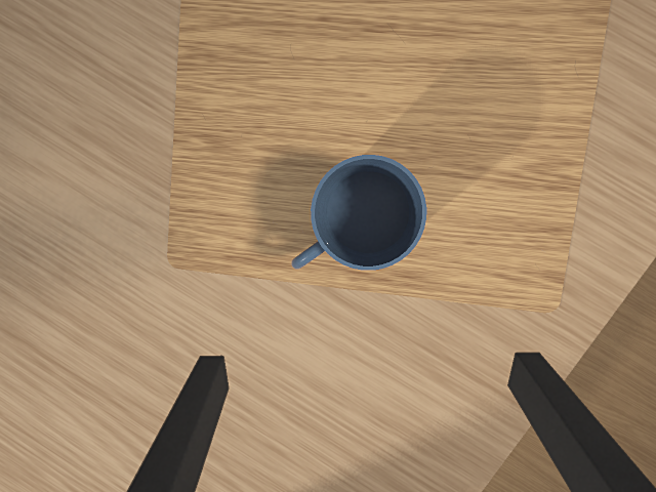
### From where this photo was taken, how far away is the mug @ (366,213)? A rough figure will do.
14 inches.

### How far away from the viewer does the surface at (296,136) sit? A rough figure will do.
14 inches.

### what is distance between the mug @ (366,213) and the surface at (465,192)
A rough figure will do.
4 inches.

### Give the depth of the surface at (570,188) relative to the camera. A rough figure will do.
14 inches.

### Estimate, in the real 3D scene, the distance from the surface at (360,84) to the surface at (570,188). A rough figure will do.
9 inches.

### please estimate depth for the surface at (540,270)
A rough figure will do.
14 inches.

